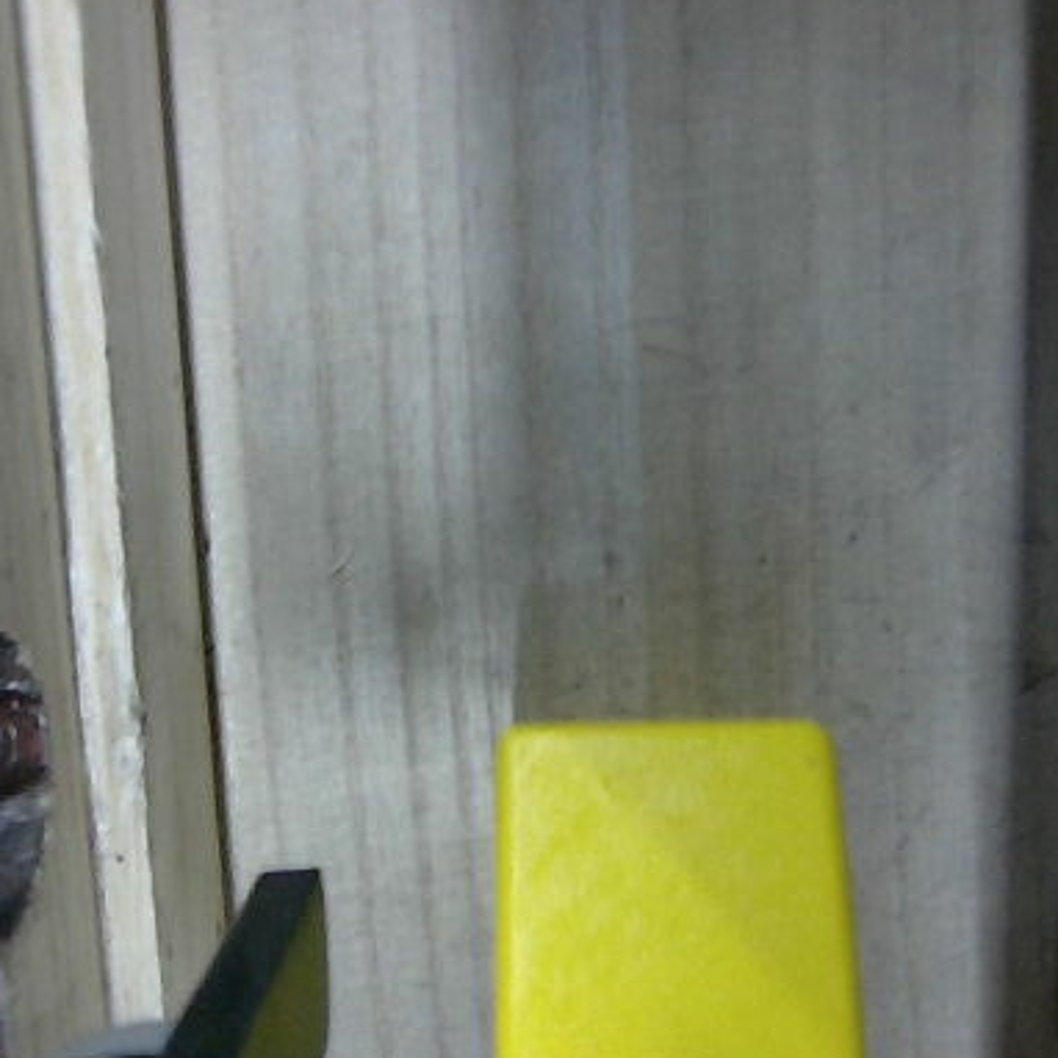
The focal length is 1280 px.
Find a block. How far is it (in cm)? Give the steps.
Location: (674, 862)
Edges: (497, 916), (851, 916)
Apparent size = 851 − 497 = 354 px
Real size ≈ 4.3 cm
Depth = focal length × real size ÷ apparent size = 1280 × 4.3 ÷ 354 = 15.5 cm
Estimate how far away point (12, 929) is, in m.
0.16
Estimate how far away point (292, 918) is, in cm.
13.6
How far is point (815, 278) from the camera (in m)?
0.22
